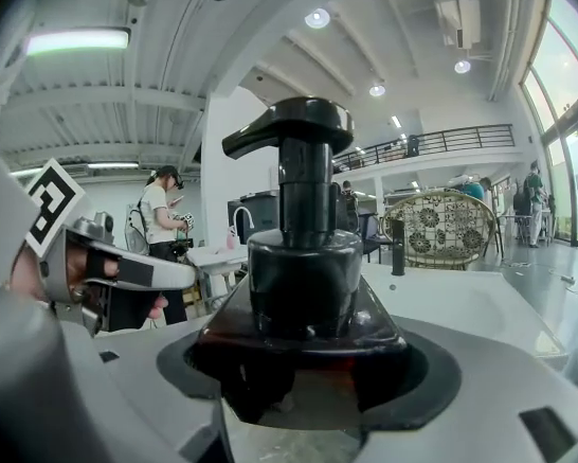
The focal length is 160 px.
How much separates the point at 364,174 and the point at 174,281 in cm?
641.6

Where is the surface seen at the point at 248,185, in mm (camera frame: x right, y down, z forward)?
(-723, -800, 2757)

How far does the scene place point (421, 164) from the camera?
398.7 cm

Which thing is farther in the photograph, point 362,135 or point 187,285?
point 362,135

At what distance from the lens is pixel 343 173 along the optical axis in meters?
5.960

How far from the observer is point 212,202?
1634mm

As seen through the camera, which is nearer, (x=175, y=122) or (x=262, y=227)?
(x=262, y=227)

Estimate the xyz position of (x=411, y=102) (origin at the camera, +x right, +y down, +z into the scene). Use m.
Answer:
(3.861, -4.288, 3.507)

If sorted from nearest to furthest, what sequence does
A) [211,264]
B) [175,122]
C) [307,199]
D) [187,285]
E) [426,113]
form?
1. [307,199]
2. [187,285]
3. [211,264]
4. [175,122]
5. [426,113]

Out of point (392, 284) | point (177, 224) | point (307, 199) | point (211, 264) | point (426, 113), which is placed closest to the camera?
point (307, 199)

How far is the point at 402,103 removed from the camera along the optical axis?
3.694m

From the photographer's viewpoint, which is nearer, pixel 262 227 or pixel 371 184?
pixel 262 227

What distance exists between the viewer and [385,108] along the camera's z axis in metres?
4.131

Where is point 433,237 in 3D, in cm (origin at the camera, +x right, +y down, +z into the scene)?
(55.6, 2.2, 47.9)

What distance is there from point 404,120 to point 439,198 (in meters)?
6.120

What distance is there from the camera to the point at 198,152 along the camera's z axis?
10.078 feet

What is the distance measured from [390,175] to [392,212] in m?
5.530

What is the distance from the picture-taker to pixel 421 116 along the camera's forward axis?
354.5 centimetres

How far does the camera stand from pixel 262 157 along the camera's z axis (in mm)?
3014

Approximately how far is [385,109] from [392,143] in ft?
4.016

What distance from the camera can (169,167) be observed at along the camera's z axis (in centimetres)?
121.3

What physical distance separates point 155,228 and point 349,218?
5.947 feet

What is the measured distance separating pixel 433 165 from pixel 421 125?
145.6cm
